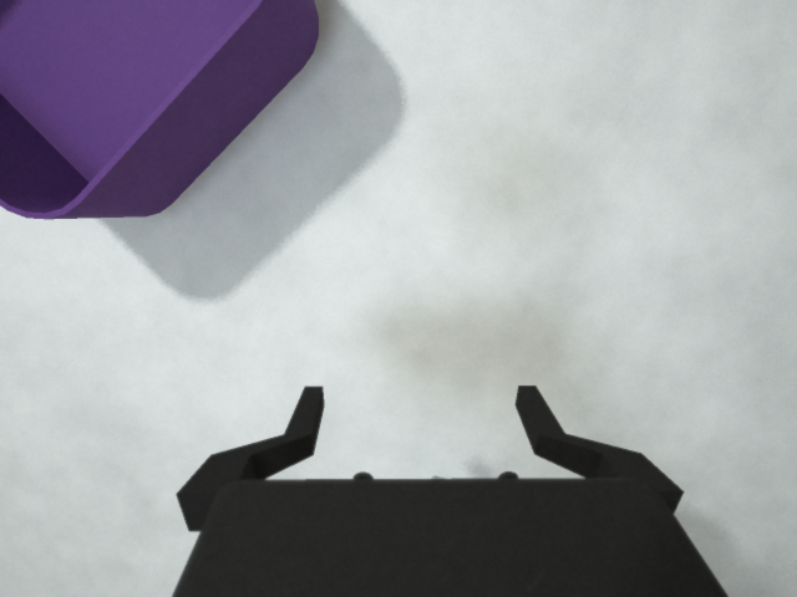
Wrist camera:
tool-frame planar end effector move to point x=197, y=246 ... Left by 126 mm, then up by 18 mm.
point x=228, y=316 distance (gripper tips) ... 153 mm.
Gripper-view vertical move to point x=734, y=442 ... Down.
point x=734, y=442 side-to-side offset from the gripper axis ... Right by 205 mm.
